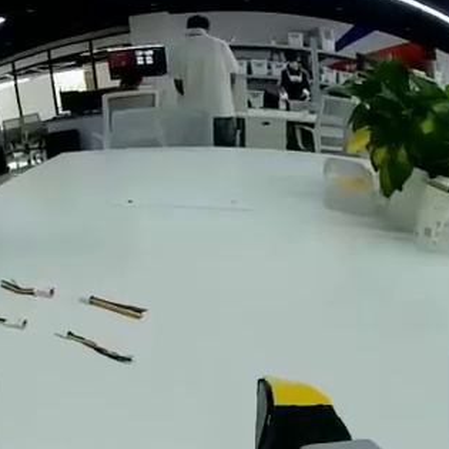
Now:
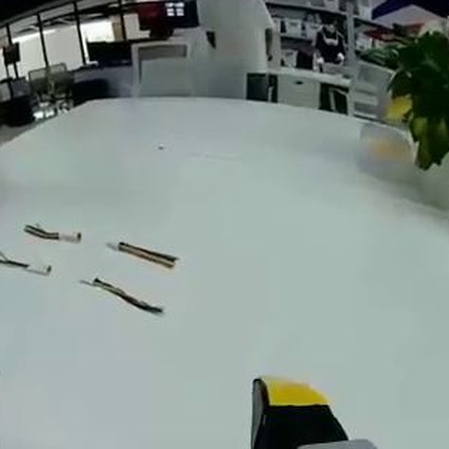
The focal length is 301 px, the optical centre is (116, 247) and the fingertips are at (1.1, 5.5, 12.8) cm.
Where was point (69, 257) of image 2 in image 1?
[43, 311]
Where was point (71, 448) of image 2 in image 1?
out of view
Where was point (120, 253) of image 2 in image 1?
[91, 307]
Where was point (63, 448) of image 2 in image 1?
out of view
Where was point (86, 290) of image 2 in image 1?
[60, 342]
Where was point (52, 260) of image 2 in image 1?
[27, 314]
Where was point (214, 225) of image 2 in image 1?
[180, 275]
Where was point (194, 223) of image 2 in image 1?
[161, 273]
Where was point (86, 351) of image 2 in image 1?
[62, 399]
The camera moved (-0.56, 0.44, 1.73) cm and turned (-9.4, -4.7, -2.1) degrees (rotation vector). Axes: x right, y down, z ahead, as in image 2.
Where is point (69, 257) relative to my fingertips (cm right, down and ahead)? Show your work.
Match in image 1: (43, 311)
Lens distortion: small
Without the rotation = (43, 311) rotated by (9.4, 4.7, 2.1) degrees = (69, 258)
Disparity in y = 258 - 257 = 1 px, too small to triangulate
Depth by eye ~ 33.8 cm
Right of the camera = (x - centre x) * depth / focal length = (69 - 116) * 33.8 / 301 = -5.3 cm
Down from the camera = (y - centre y) * depth / focal length = (257 - 247) * 33.8 / 301 = 1.1 cm
Offset = (right, down, depth) - fingertips = (-5.3, 1.1, 33.8) - (1.1, 5.5, 12.8) = (-6.4, -4.4, 21.0) cm
Between the fingers? no
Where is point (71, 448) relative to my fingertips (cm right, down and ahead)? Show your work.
Match in image 1: out of view, so can't triangulate
Depth by eye ~ 17.0 cm
Right of the camera ~ -3.0 cm
Down from the camera ~ 13.7 cm
Offset = (right, down, depth) - fingertips = (-3.0, 13.7, 17.0) - (1.1, 5.5, 12.8) = (-4.1, 8.2, 4.2) cm
Between the fingers? no
